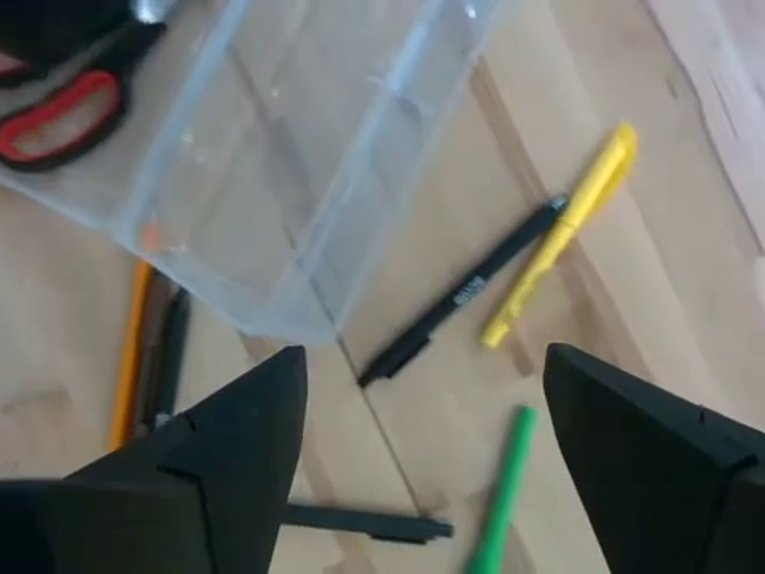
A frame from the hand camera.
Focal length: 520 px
Find the offset of the scissors from the fingertip point, expressed in the gripper frame. In inches, please. Round it. Answer: 7 in to the left, 1 in up, 7 in forward.
Sideways adjustment for the yellow pen at (612, 165)? In inches, please. Round it. Answer: 4 in to the right.
Are the gripper and the black pen at (400, 351) aligned to within 2 in? Answer yes or no. Answer: No.
how far forward along the gripper's pointing direction is the yellow pen at (612, 165) relative to the finger tips
In inches, please. Round it. Answer: About 7 in.
Tell me whether the jaws would still fall short of the black pen at (400, 351) once pushed 3 in along their axis. Answer yes or no. Answer: Yes.
